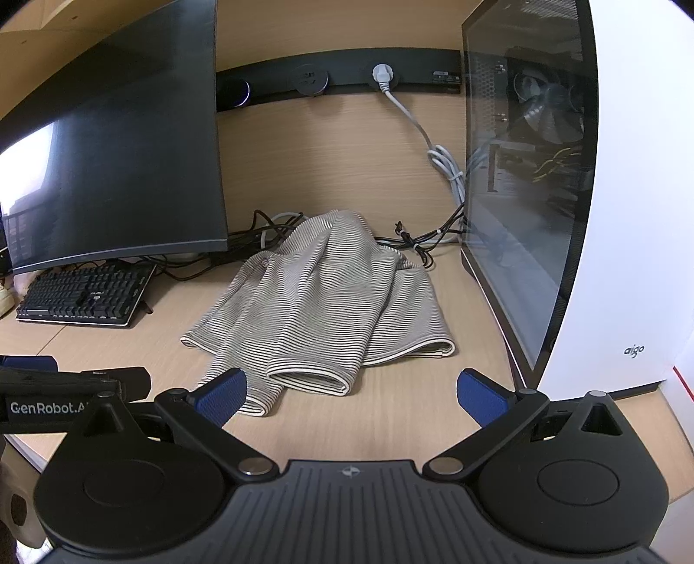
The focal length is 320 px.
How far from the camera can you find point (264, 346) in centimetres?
36.5

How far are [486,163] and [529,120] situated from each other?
5.79 inches

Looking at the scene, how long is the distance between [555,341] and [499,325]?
142 mm

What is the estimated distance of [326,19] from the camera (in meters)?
0.427

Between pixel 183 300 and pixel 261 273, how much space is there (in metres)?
0.145

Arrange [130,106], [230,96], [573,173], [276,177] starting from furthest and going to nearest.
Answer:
[276,177]
[230,96]
[130,106]
[573,173]

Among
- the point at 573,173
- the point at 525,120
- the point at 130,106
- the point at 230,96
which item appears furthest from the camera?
the point at 230,96

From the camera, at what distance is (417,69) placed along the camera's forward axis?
45.5 cm

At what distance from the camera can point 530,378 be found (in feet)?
0.873

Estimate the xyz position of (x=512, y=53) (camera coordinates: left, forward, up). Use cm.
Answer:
(-16.8, 24.1, 25.3)

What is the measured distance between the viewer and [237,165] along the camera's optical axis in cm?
58.7

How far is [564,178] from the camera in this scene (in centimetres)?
20.1

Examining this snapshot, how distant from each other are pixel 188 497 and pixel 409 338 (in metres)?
0.330

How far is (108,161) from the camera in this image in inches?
15.12

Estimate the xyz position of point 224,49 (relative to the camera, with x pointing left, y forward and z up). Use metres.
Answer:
(0.248, 0.459, 0.473)

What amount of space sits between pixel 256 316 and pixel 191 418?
352 millimetres

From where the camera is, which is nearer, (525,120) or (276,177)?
(525,120)

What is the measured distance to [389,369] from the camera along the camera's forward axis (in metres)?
0.343

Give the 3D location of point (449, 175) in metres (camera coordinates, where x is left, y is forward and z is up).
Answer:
(-0.173, 0.540, 0.214)

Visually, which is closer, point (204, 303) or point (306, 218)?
point (204, 303)

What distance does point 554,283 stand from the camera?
230mm

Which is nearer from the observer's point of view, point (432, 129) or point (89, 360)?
point (89, 360)

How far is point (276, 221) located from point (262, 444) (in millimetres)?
426
